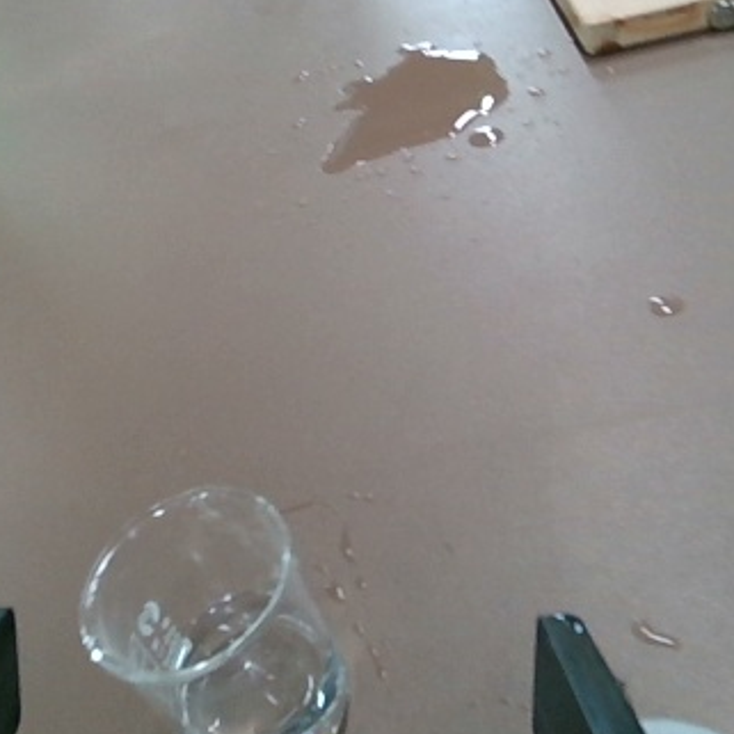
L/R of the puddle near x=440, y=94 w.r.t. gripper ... right
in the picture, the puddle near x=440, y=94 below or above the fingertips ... above
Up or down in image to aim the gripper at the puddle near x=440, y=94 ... up
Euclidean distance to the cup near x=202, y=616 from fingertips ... 7 cm
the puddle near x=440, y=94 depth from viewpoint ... 46 cm
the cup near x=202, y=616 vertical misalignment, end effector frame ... down: 3 cm
